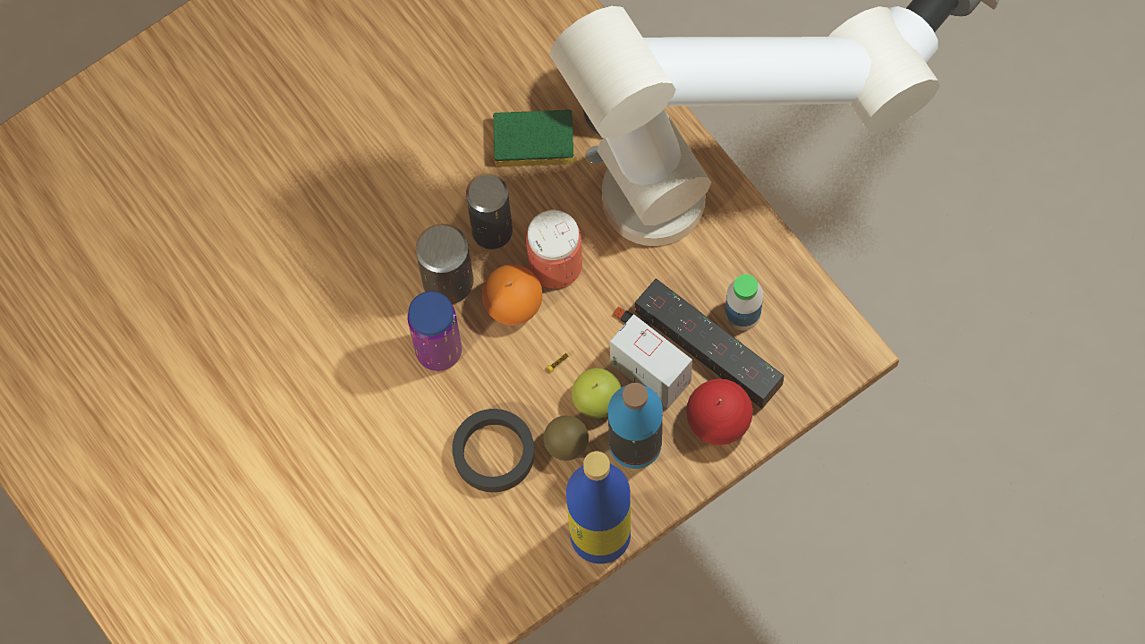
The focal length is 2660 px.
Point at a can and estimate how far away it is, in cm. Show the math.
Position in the image: (445, 261)
Edge pixels: (420, 269), (470, 259)
Apparent size = sqrt((470 - 420)^2 + (269 - 259)^2) = 51 px
Real size: about 6.4 cm
Distance from the camera = focal length * real size / apparent size = 2660 * 6.4 / 51 = 333.8 cm
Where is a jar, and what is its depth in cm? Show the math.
Position in the image: (434, 331)
Edge pixels: (411, 335), (457, 326)
Apparent size = sqrt((457 - 411)^2 + (335 - 326)^2) = 47 px
Real size: about 5.7 cm
Distance from the camera = focal length * real size / apparent size = 2660 * 5.7 / 47 = 322.6 cm
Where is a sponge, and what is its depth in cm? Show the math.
Position in the image: (533, 138)
Edge pixels: (494, 139), (573, 136)
Apparent size = sqrt((573 - 494)^2 + (139 - 136)^2) = 79 px
Real size: about 10.3 cm
Distance from the camera = focal length * real size / apparent size = 2660 * 10.3 / 79 = 346.8 cm
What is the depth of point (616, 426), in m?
3.221
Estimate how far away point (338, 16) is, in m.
3.575
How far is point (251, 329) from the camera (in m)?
3.424
